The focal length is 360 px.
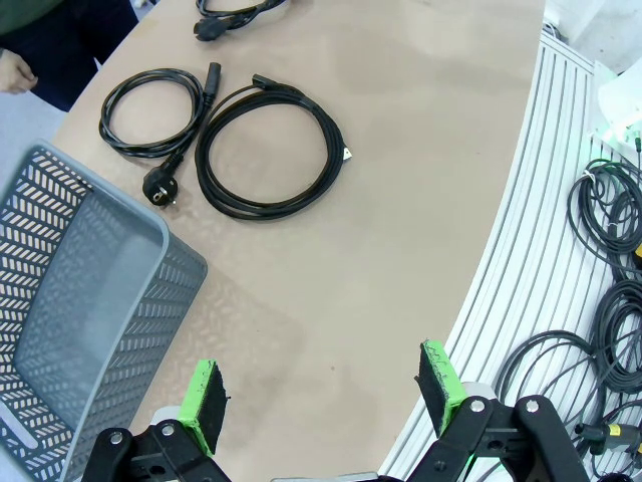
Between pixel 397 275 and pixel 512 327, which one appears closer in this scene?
pixel 397 275

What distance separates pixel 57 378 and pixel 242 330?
10.20 inches

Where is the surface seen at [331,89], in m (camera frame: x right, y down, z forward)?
(0.006, -0.208, 0.415)

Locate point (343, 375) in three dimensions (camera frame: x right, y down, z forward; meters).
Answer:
(0.017, 0.120, 0.360)

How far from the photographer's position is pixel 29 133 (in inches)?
52.67

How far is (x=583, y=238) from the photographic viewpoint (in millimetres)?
544

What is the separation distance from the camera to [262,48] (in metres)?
0.427

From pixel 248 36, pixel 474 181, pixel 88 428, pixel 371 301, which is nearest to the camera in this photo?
pixel 88 428

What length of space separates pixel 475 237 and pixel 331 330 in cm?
19.2

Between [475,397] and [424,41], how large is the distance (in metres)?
0.491

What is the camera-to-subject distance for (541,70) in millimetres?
607

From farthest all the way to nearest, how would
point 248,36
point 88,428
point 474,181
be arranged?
point 248,36, point 474,181, point 88,428

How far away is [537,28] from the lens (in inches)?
17.68

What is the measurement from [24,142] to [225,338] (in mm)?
1878

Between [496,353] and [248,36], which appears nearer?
[248,36]

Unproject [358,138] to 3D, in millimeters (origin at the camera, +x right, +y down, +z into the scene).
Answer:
(37, -140, 404)

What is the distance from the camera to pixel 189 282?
0.335 m

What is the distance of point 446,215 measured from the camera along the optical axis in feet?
1.277

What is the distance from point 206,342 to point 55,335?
21.1cm

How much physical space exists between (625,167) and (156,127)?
859mm

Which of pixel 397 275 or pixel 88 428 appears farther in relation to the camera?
pixel 397 275

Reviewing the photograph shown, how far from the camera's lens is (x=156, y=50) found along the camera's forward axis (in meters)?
0.429

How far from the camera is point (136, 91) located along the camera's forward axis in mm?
416
